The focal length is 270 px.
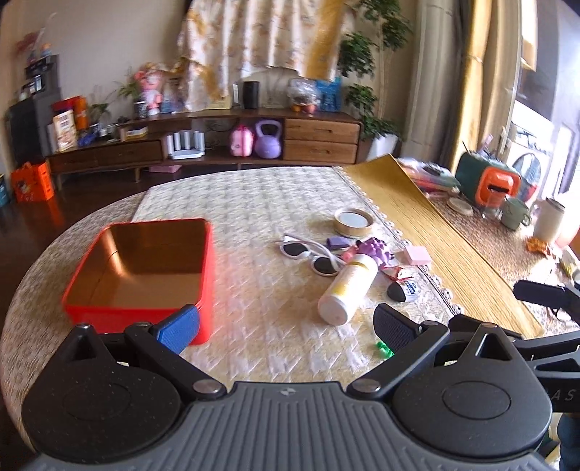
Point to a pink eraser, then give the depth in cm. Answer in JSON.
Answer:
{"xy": [418, 255], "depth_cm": 44.0}

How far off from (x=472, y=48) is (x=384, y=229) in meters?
1.647

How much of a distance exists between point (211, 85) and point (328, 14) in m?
0.978

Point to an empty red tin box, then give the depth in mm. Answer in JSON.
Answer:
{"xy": [144, 275], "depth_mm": 348}

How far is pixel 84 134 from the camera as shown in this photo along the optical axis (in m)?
1.607

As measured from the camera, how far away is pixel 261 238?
0.448 m

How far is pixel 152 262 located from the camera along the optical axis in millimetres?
367

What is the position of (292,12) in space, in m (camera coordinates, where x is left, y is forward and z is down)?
(-0.036, 1.325, -1.529)

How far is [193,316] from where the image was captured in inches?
4.91

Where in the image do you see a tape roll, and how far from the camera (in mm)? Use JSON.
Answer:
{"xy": [353, 222], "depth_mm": 490}

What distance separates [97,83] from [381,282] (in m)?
2.433

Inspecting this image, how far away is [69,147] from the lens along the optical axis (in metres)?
1.554

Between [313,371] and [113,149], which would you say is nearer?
[313,371]

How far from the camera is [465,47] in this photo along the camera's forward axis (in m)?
1.128

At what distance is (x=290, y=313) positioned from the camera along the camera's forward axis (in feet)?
1.085

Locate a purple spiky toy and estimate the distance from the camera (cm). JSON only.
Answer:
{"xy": [373, 249], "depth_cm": 39.5}

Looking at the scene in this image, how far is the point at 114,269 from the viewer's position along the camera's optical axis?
13.35 inches

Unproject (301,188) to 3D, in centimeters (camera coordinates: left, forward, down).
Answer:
(-3.4, 61.8, -12.3)

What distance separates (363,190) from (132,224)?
0.532m

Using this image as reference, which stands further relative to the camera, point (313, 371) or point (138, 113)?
point (138, 113)
